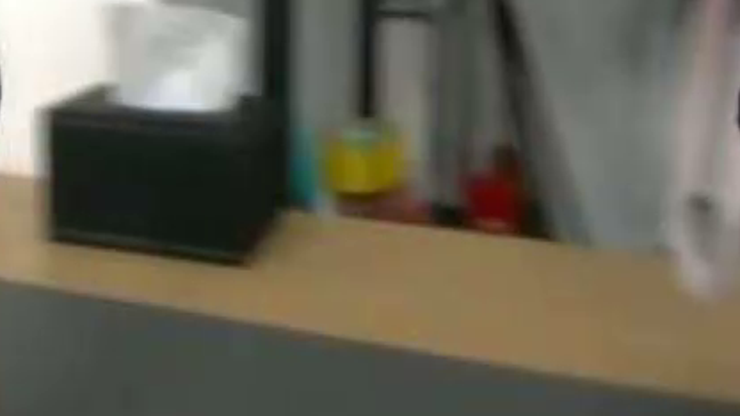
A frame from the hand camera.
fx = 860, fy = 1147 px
distance from camera to the black tissue box (cm)? 77.8
The black tissue box: how long (cm)? 21.9
